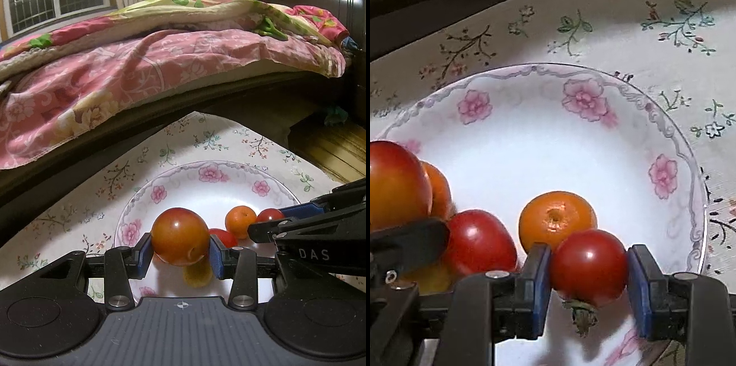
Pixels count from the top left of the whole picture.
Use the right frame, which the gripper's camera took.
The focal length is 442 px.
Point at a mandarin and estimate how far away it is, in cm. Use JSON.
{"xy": [557, 217], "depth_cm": 17.4}
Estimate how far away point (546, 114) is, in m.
0.228
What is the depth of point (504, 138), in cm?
23.2
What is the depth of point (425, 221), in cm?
15.8
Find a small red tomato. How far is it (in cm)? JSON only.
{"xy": [588, 264], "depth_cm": 13.3}
